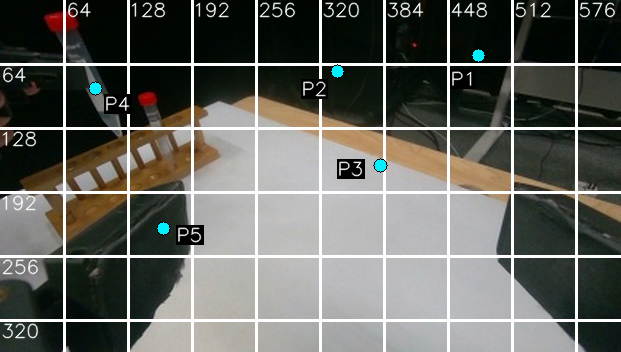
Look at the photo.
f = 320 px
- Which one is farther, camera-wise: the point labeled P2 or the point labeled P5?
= point labeled P2
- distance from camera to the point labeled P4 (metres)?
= 0.30
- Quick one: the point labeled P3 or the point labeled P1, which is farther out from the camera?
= point labeled P1
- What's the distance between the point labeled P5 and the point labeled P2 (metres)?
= 1.69
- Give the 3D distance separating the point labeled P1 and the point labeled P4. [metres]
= 2.14
